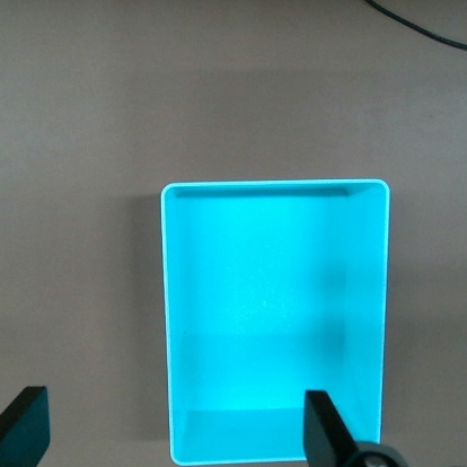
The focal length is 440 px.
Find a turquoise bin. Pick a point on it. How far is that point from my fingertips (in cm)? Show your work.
Where the fingertips would meet: at (180, 398), depth ~ 16.4 cm
Turquoise bin: at (275, 265), depth ~ 55.8 cm
Forward = object depth - fingertip depth = 55.8 - 16.4 = 39.4 cm
Right of the fingertips ~ 9.6 cm
Down from the fingertips ~ -2.7 cm
Distance = sqrt(forward**2 + right**2 + down**2) = sqrt(39.4**2 + 9.6**2 + (-2.7)**2) = 40.6 cm
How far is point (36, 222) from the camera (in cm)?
55.1
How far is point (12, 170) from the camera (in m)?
0.542
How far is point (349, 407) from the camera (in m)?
0.559
